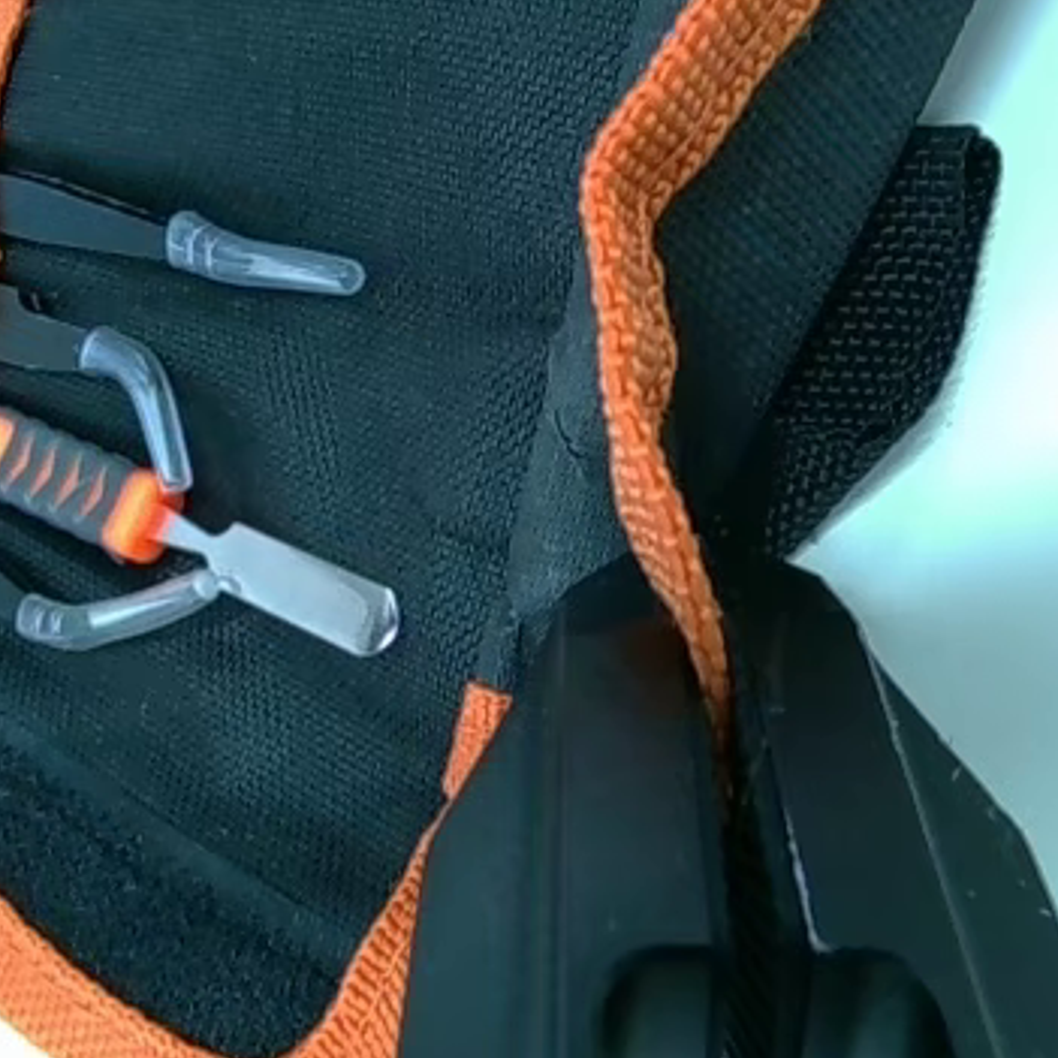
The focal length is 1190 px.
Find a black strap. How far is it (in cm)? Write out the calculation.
Pixel: (896, 333)
Edges: (822, 316), (944, 381)
Span in pixels = sqrt((944 - 822)^2 + (381 - 316)^2) = 138 px
Actual span: about 1.1 cm
Depth = focal length * actual span / span in pixels = 1190 * 1.1 / 138 = 9.5 cm
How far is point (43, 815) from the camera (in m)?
0.129
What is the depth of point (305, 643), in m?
0.121
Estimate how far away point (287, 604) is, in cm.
12.0
